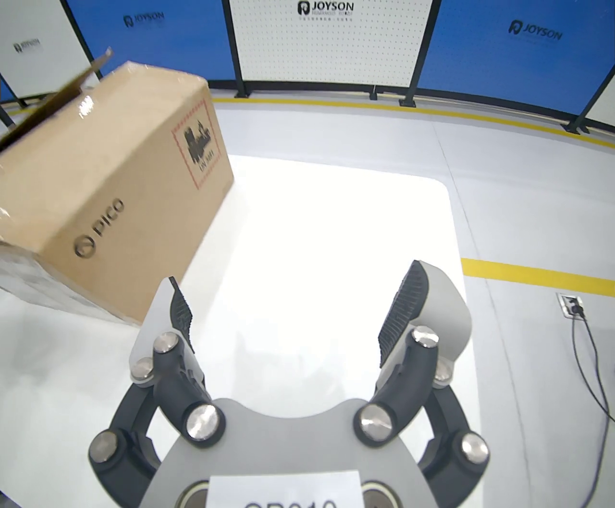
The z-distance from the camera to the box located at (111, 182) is 0.20 meters.
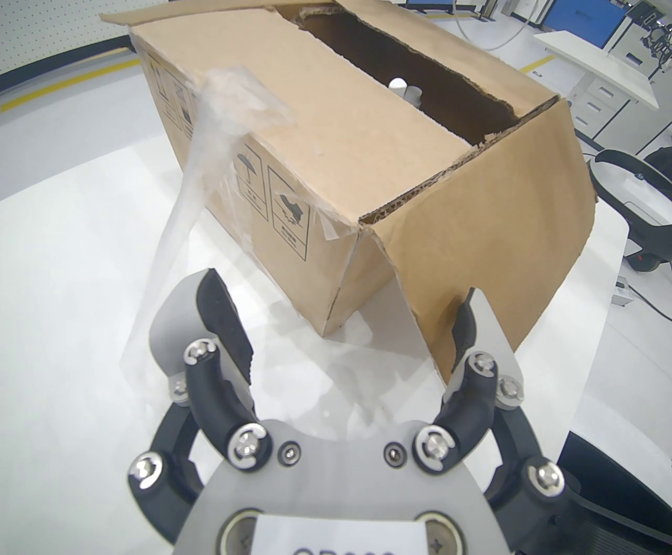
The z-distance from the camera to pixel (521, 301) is 0.16 meters.
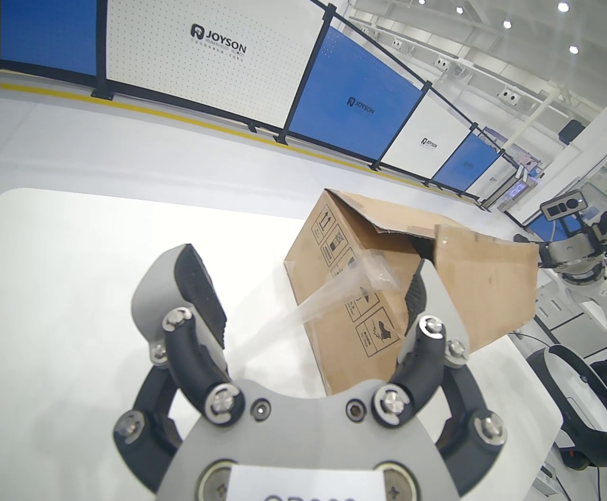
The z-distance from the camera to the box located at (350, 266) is 0.24 meters.
